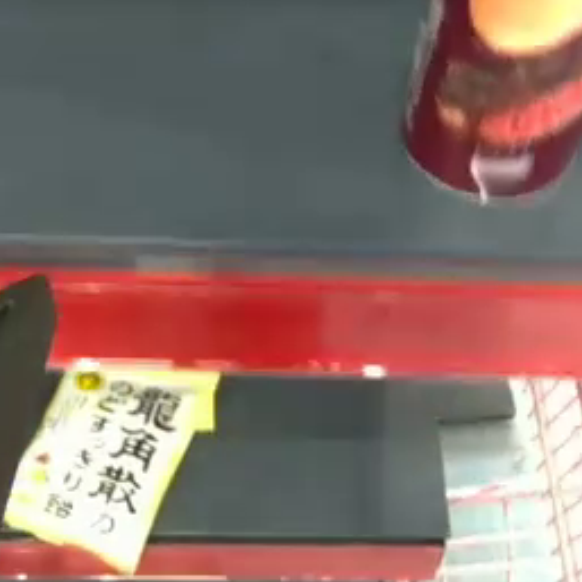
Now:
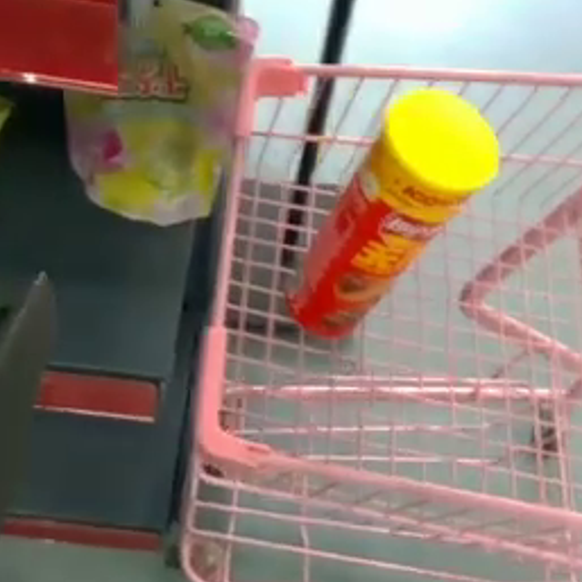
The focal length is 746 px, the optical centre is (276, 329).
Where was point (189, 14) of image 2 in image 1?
hidden
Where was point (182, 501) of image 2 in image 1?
out of view
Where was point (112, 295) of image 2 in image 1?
[373, 453]
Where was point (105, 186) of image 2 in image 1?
hidden
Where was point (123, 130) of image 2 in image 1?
hidden
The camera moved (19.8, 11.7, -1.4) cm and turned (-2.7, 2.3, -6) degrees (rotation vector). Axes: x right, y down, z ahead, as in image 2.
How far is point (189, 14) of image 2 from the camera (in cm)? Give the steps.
Same point in image 1: hidden, so can't triangulate
Depth by eye ≈ 59.4 cm
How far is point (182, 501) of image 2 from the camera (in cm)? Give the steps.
Same point in image 1: out of view, so can't triangulate
Depth by eye ≈ 101.2 cm
